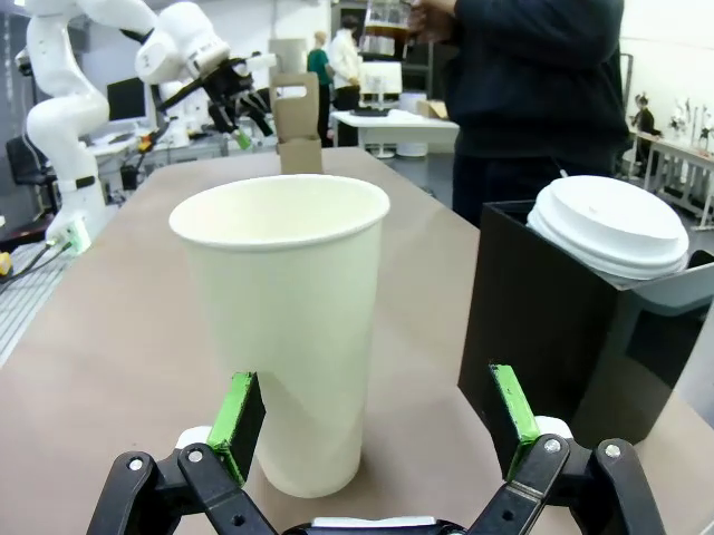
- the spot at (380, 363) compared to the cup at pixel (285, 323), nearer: The cup at pixel (285, 323)
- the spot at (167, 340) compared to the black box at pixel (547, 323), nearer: The black box at pixel (547, 323)
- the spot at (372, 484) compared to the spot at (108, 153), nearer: The spot at (372, 484)
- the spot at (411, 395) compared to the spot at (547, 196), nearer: The spot at (547, 196)
